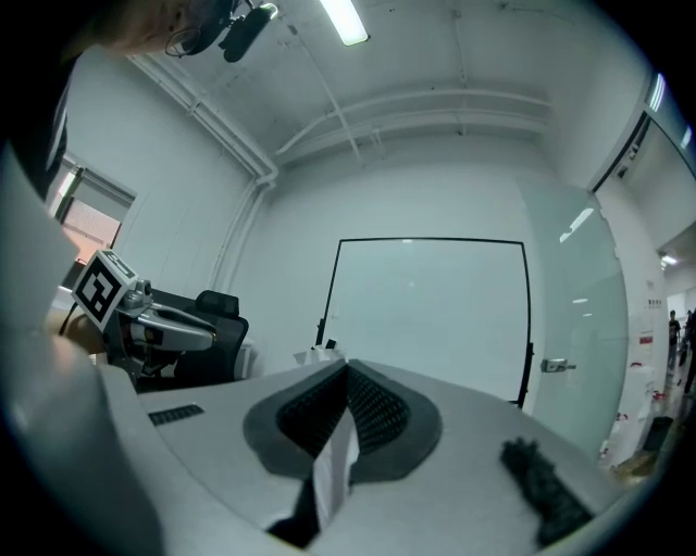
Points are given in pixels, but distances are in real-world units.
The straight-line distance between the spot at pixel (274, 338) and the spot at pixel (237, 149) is 2.3 m.
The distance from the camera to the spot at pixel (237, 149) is 1.5 m.
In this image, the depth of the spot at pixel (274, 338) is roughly 1.6 m.
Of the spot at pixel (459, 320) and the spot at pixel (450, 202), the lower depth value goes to the spot at pixel (459, 320).
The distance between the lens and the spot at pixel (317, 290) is 1.5 m.
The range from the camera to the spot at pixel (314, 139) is 1.8 m.
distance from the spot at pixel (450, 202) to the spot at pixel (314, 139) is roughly 2.0 m
